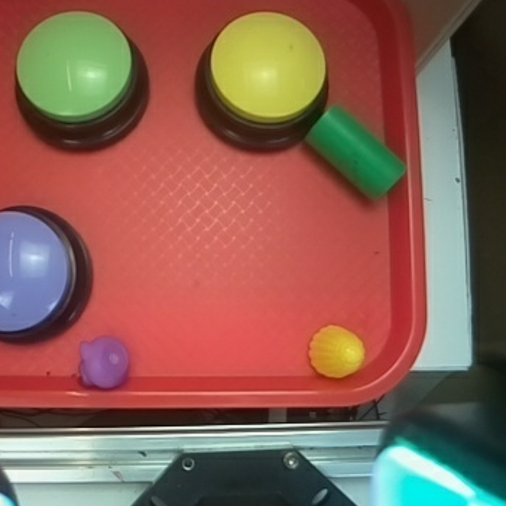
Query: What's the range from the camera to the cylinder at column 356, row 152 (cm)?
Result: ~28.7 centimetres
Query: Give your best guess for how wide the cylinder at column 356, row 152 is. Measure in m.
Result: ~0.030 metres
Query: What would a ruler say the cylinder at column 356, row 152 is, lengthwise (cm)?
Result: ~6.0 centimetres
